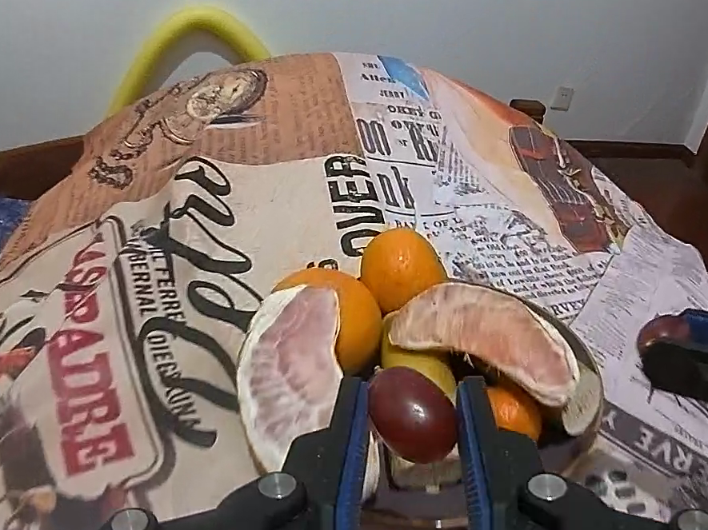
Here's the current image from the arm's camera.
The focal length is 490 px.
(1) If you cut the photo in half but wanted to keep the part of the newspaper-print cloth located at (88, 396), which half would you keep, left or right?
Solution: left
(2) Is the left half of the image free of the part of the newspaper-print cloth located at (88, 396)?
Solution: no
